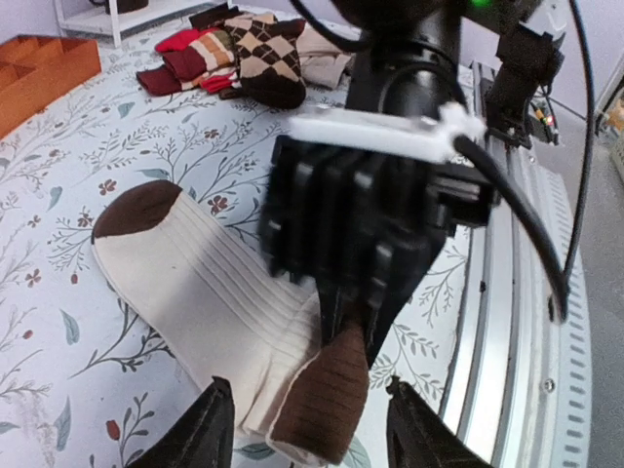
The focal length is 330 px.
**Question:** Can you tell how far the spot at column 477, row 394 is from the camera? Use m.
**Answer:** 0.166

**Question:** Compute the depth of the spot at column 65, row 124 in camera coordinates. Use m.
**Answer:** 0.277

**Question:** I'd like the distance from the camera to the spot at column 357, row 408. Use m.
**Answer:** 0.132

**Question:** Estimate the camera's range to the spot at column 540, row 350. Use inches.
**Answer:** 7.3

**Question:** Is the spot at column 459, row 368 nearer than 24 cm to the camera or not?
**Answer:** Yes

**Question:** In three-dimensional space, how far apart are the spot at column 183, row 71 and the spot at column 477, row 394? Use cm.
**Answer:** 39.5

